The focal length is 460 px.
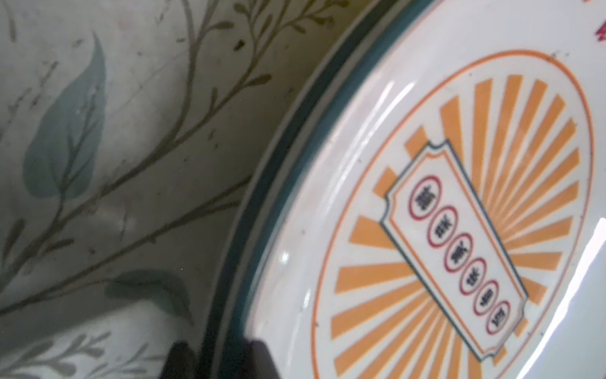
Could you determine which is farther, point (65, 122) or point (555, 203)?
point (555, 203)

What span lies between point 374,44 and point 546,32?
0.08 m

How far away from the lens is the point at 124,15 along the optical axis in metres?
0.08

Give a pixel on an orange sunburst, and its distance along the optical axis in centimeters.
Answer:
[521, 159], 16.4 centimeters

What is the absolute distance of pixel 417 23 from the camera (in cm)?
9.0

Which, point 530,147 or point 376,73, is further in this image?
point 530,147

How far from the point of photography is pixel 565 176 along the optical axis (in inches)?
7.18

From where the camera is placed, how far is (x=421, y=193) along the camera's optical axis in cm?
14.1

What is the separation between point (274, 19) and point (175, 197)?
4.5 cm

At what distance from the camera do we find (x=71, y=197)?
0.09 meters

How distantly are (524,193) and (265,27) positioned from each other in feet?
0.36

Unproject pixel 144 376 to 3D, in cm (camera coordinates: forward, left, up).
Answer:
(12.2, 4.1, -4.3)

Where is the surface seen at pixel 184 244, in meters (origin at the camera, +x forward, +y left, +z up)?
(0.114, 0.030, -0.012)

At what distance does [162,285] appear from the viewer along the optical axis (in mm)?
115

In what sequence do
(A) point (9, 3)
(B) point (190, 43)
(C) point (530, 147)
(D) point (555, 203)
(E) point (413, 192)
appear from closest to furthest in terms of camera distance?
(A) point (9, 3), (B) point (190, 43), (E) point (413, 192), (C) point (530, 147), (D) point (555, 203)

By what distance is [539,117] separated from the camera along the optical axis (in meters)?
0.16

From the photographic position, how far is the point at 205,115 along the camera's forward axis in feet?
0.34

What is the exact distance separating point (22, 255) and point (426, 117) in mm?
102
